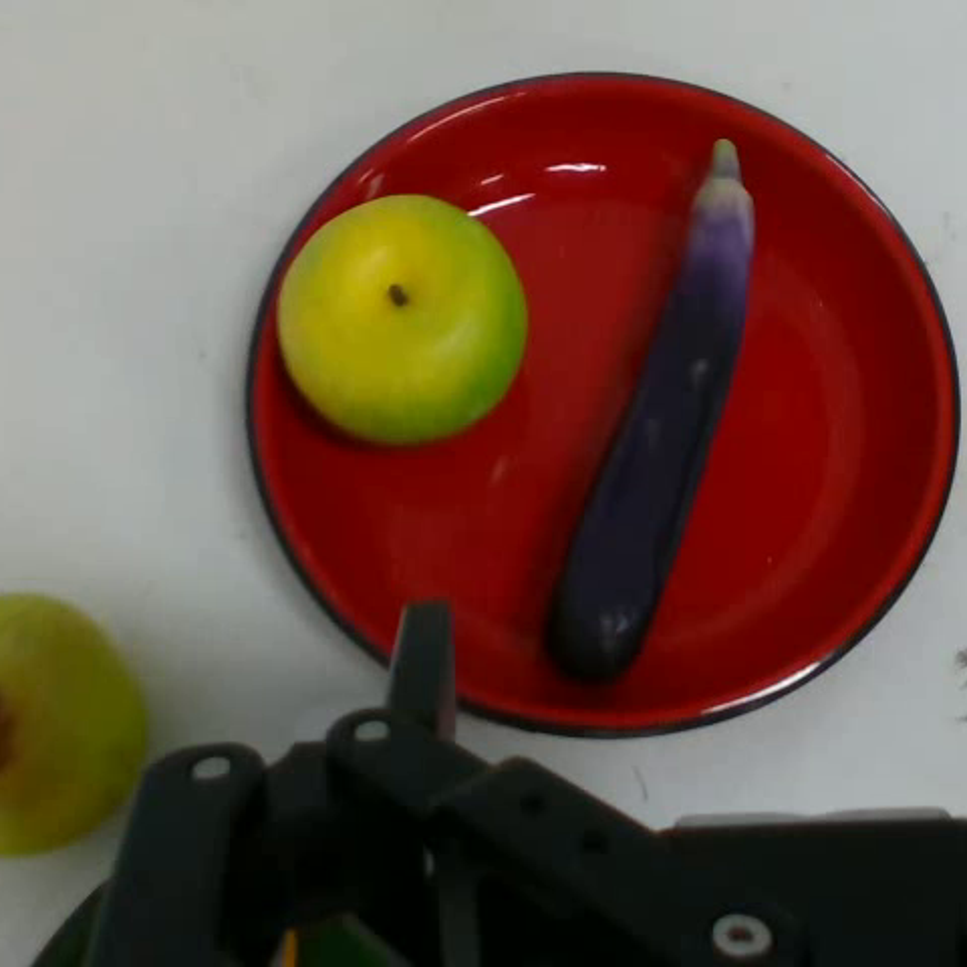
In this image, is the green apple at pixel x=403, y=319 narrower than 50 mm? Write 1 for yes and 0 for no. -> 0
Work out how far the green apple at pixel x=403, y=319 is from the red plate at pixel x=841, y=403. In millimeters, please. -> 164 mm
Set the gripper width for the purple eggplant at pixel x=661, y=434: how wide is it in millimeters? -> 30 mm
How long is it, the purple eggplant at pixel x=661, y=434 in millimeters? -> 181 mm
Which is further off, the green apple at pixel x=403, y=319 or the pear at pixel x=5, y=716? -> The green apple
